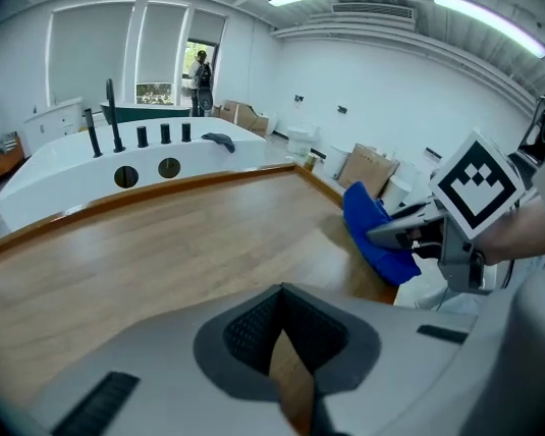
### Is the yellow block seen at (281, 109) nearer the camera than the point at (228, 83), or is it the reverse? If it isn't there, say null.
null

